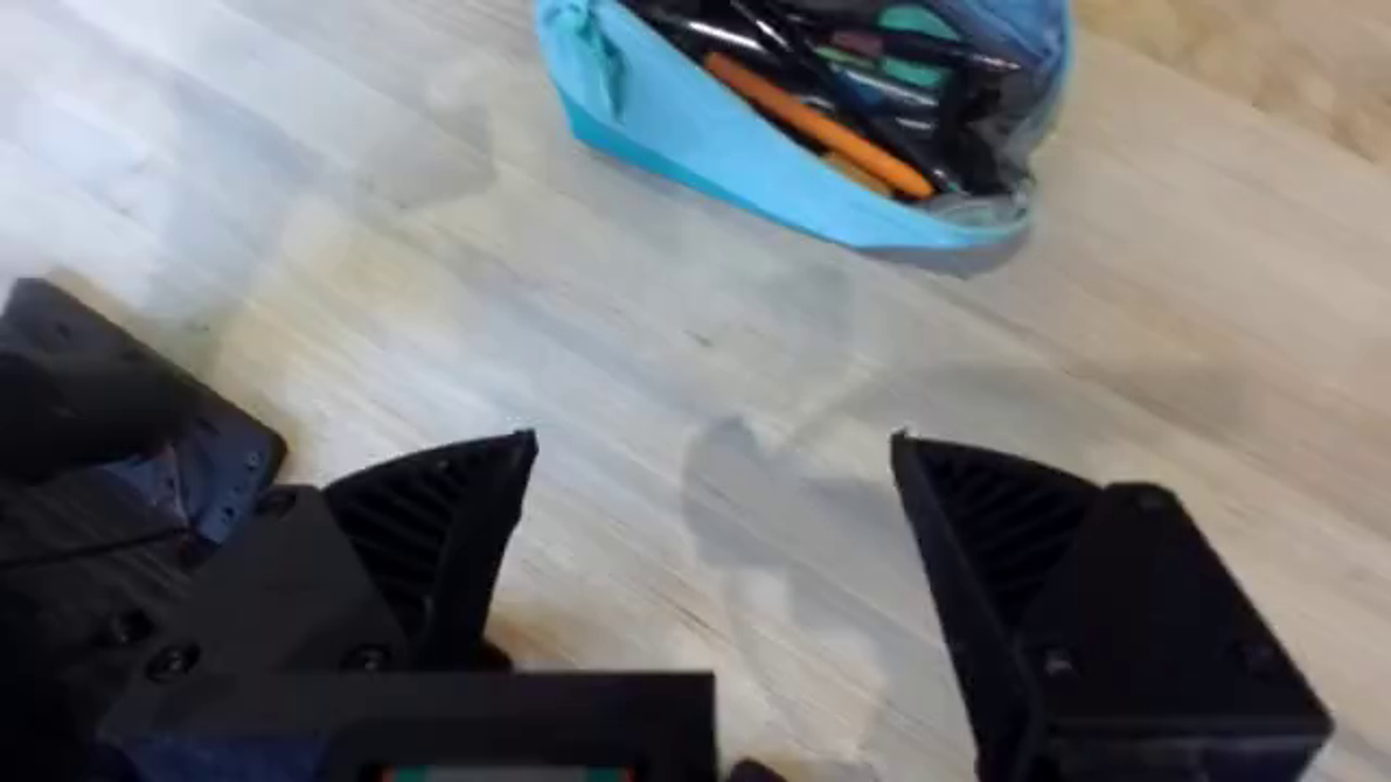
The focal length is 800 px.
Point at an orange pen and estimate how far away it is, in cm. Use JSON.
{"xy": [824, 131], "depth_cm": 34.6}
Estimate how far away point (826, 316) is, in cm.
39.1
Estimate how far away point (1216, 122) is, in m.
0.355
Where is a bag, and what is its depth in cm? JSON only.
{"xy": [740, 183], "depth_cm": 36.2}
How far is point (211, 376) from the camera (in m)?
0.461
